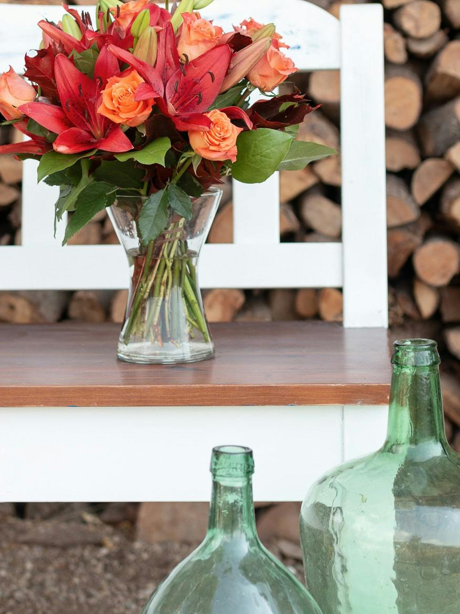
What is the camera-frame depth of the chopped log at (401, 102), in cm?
333.2
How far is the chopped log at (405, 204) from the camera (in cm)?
331.4
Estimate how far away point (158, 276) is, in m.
2.367
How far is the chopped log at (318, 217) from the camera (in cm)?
336.8
